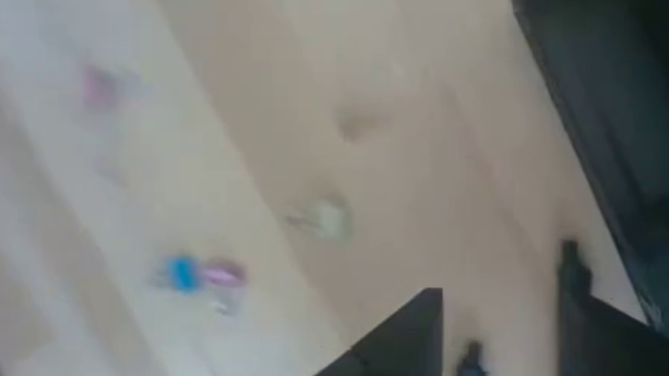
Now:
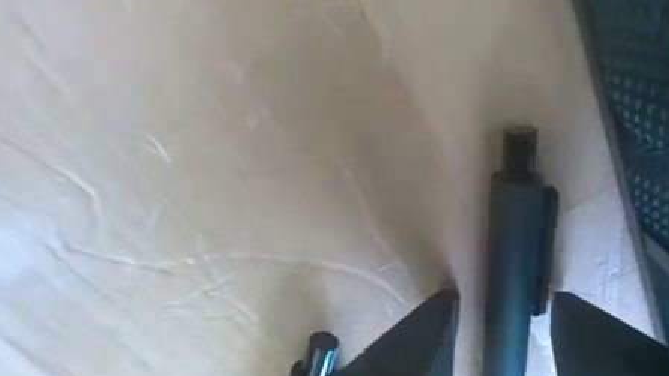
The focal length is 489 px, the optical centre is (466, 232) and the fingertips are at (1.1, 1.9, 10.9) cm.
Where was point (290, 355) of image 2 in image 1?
[459, 353]
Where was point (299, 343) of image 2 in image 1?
[463, 347]
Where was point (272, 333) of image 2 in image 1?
[451, 342]
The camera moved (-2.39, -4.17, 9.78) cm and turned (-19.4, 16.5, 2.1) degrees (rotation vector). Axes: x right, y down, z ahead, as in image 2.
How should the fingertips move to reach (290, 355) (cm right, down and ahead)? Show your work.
Same point in image 1: (459, 353)
Lens distortion: small
Corrected for the turn = (459, 353) rotated by (19.4, -16.5, -2.1) degrees = (316, 188)
Shift in y = 188 − 355 = -167 px
Pixels from centre = 188 − 232 = -44 px
Depth = (focal length × move down − pixels from centre × move ahead) ÷ shift = (489 × (-4.17) − (-44) × 9.78) ÷ (-167) = (-2039.13 − (-430.32)) ÷ (-167) = -1608.81 ÷ (-167) = 9.6 cm
Right of the camera = (x − centre x) × depth ÷ focal length = (290 − 466) × 9.6 ÷ 489 = -3.5 cm
Down from the camera = (y − centre y) × depth ÷ focal length = (355 − 232) × 9.6 ÷ 489 = 2.4 cm
Offset = (right, down, depth) − fingertips = (-3.5, 2.4, 9.6) − (1.1, 1.9, 10.9) = (-4.6, 0.5, -1.3) cm
Between the fingers? maybe
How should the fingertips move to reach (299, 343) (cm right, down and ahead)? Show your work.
Same point in image 1: (463, 347)
Lens distortion: small
Corrected for the turn = (463, 347) rotated by (19.4, -16.5, -2.1) degrees = (319, 182)
Shift in y = 182 − 343 = -161 px
Pixels from centre = 182 − 232 = -50 px
Depth = (focal length × move down − pixels from centre × move ahead) ÷ shift = (489 × (-4.17) − (-50) × 9.78) ÷ (-161) = (-2039.13 − (-489)) ÷ (-161) = -1550.13 ÷ (-161) = 9.6 cm
Right of the camera = (x − centre x) × depth ÷ focal length = (299 − 466) × 9.6 ÷ 489 = -3.3 cm
Down from the camera = (y − centre y) × depth ÷ focal length = (343 − 232) × 9.6 ÷ 489 = 2.2 cm
Offset = (right, down, depth) − fingertips = (-3.3, 2.2, 9.6) − (1.1, 1.9, 10.9) = (-4.4, 0.3, -1.3) cm
Between the fingers? maybe
